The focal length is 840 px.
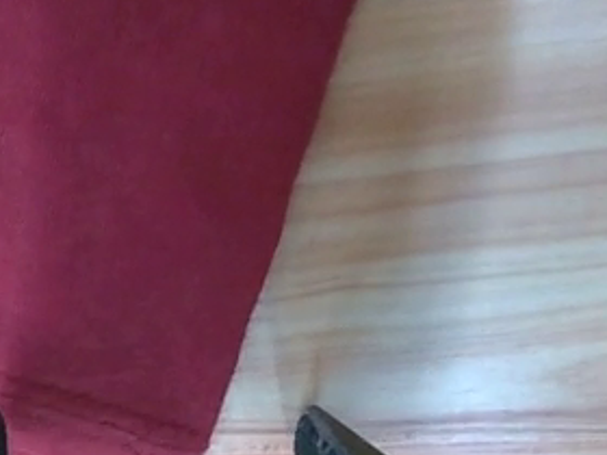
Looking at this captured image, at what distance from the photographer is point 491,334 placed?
0.14 metres

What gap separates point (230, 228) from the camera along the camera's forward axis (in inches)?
5.02

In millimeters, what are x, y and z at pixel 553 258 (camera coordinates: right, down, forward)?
(36, 5, 131)

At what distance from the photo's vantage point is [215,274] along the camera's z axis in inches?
5.18

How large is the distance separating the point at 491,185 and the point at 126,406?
0.231 ft

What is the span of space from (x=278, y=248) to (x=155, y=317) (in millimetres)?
24

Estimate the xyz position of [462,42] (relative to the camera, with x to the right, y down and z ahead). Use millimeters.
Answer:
(20, -23, 115)

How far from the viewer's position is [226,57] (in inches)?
4.52

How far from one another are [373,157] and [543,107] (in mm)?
23

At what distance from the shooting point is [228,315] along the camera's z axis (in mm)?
135

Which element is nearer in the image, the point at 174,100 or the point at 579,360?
the point at 174,100

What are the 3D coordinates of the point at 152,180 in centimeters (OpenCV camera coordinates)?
(-2.2, -0.7, 12.3)

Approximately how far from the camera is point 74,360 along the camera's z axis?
0.14 metres

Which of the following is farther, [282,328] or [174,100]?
[282,328]

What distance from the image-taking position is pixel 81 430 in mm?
146

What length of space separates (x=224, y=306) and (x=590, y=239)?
5.5 centimetres

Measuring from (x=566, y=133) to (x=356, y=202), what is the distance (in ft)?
0.10

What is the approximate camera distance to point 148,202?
0.410ft

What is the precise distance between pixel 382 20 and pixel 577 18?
0.93 inches

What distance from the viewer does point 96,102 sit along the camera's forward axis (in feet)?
0.39
